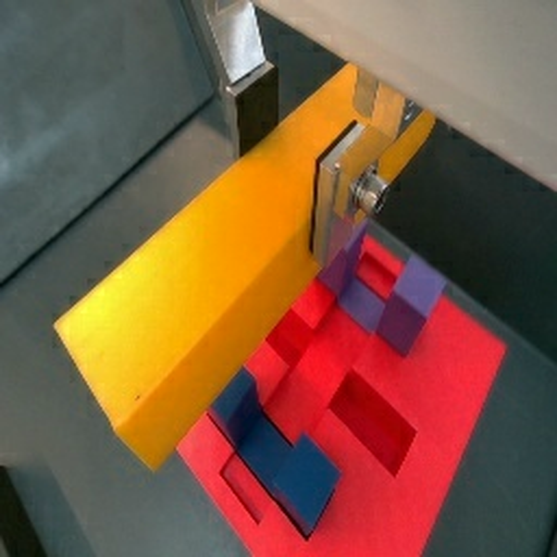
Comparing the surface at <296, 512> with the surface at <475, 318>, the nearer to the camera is the surface at <296, 512>.
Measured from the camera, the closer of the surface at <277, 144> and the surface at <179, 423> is the surface at <179, 423>.
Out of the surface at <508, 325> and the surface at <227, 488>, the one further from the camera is the surface at <508, 325>.
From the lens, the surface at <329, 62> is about 14.3 inches away.
